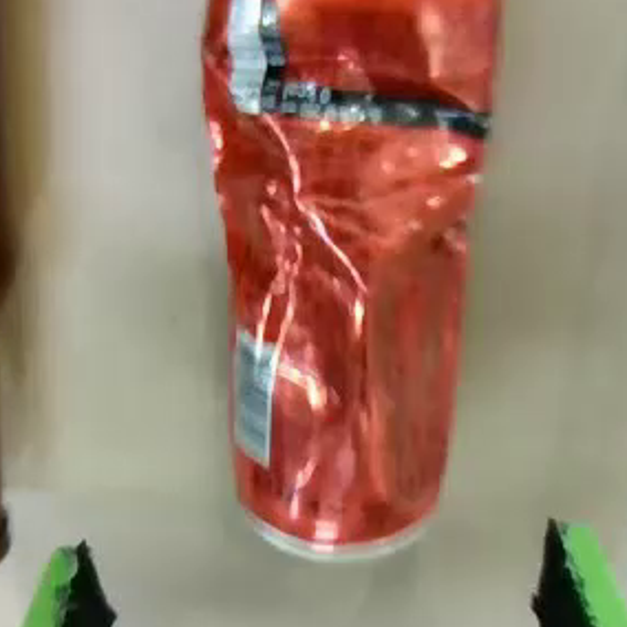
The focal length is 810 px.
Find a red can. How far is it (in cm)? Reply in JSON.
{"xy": [349, 25], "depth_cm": 11.9}
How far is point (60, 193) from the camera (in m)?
0.186
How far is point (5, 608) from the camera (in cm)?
26.3
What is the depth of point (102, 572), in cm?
25.0
